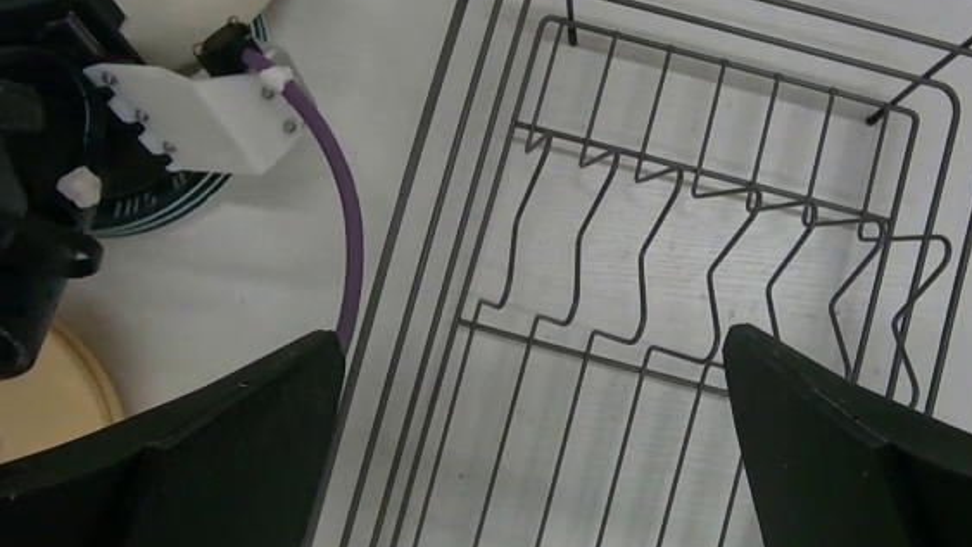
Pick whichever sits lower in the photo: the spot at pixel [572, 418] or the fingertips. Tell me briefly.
The spot at pixel [572, 418] is lower in the photo.
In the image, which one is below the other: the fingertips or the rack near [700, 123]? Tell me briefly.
The fingertips appear below the rack near [700, 123] in the image.
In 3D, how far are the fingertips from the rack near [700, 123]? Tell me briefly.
roughly 264 millimetres
